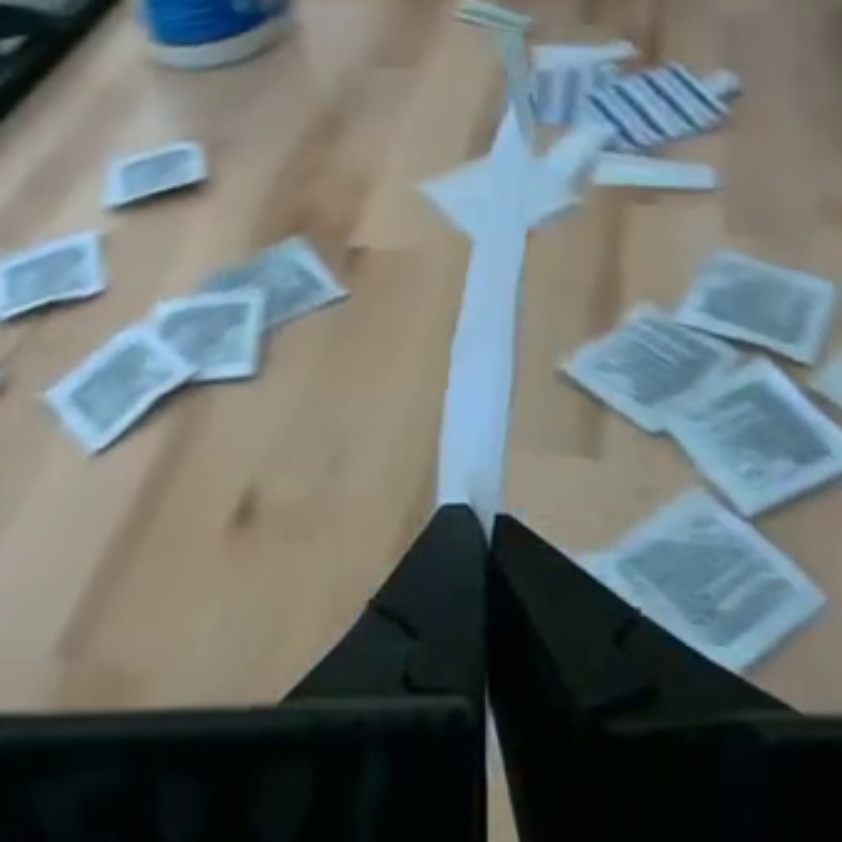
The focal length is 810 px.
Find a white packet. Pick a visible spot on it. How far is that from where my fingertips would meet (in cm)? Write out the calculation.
Where the fingertips would meet: pixel (490, 545), depth ≈ 11.0 cm
White packet: pixel (763, 303), depth ≈ 33.1 cm
Forward = object depth - fingertip depth = 33.1 - 11.0 = 22.1 cm
Right of the fingertips ≈ 13.4 cm
Down from the fingertips ≈ -6.1 cm
Straight-line distance = √(forward² + right² + down²) = √(22.1² + 13.4² + (-6.1)²) = 26.6 cm
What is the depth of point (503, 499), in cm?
28.9
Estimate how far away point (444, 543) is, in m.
0.094
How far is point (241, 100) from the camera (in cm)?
49.8
